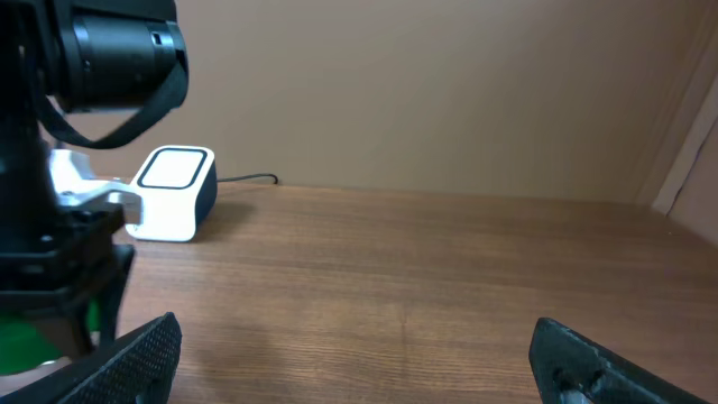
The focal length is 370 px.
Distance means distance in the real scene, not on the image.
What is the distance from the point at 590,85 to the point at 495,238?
29.0cm

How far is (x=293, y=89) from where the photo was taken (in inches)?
22.28

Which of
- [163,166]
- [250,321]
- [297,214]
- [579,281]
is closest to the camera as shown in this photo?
[250,321]

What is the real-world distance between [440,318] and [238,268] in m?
0.229

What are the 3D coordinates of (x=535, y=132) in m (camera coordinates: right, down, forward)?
(0.295, -0.111, 0.594)

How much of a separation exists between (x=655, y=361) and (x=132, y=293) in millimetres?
505

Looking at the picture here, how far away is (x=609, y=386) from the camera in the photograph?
6.7 cm

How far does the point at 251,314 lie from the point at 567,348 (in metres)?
0.321

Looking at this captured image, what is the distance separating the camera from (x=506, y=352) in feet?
1.077

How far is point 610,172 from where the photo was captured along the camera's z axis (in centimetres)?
62.3

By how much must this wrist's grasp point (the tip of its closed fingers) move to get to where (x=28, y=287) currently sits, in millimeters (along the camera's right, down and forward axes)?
(-147, 5, 68)

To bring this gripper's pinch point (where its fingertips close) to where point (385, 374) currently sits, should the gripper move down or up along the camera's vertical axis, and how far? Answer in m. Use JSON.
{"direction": "down", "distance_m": 0.109}

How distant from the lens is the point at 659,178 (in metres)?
0.627

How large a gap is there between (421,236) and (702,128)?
492mm

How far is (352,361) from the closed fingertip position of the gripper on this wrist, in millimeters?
238

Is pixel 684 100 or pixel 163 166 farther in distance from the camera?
pixel 684 100

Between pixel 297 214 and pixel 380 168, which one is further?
pixel 380 168

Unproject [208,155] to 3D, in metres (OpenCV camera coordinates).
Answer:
(-0.204, -0.062, 0.502)

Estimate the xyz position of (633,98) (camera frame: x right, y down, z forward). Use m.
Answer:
(0.437, -0.161, 0.567)

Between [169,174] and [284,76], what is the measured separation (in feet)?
0.728

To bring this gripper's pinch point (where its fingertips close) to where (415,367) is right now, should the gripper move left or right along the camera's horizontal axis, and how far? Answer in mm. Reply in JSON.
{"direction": "right", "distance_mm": 51}

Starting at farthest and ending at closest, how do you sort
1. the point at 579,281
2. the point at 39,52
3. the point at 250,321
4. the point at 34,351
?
the point at 579,281
the point at 250,321
the point at 34,351
the point at 39,52

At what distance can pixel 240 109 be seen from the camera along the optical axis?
58.0 cm

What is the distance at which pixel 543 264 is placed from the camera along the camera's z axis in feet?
1.508

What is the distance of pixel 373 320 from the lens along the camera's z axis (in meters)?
0.355

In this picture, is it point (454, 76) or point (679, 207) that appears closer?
point (454, 76)

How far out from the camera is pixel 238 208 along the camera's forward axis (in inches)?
21.67
